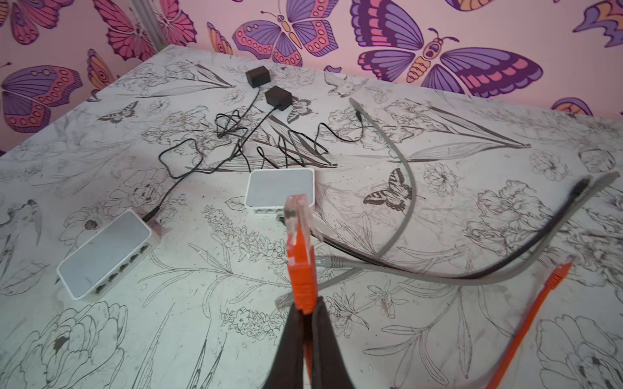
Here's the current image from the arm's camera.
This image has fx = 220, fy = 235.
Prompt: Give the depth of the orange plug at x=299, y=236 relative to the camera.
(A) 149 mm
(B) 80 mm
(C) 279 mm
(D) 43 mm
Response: (B)

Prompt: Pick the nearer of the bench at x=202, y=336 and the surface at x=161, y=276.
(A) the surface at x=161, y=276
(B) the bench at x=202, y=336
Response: (B)

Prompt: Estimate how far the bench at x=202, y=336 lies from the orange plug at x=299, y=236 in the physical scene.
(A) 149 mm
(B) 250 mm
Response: (B)

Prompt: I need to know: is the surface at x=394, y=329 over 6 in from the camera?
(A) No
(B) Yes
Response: (B)

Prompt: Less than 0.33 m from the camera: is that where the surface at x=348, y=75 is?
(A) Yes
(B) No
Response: (B)

